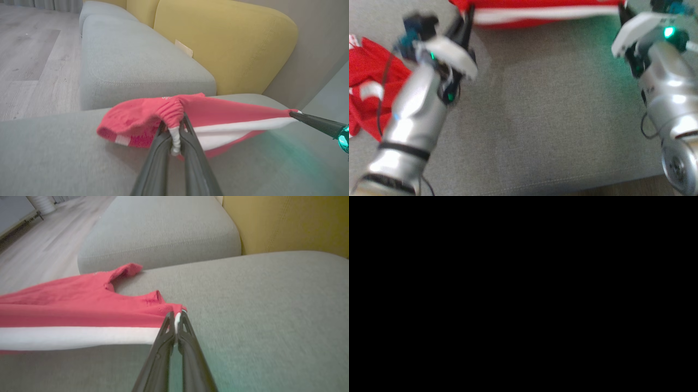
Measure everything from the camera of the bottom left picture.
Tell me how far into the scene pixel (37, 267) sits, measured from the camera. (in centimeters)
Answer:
112.5
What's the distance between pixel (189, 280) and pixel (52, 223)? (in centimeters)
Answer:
272.6
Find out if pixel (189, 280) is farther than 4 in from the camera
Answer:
Yes
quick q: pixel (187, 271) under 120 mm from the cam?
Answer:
No
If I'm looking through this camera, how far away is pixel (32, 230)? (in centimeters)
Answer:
182.4
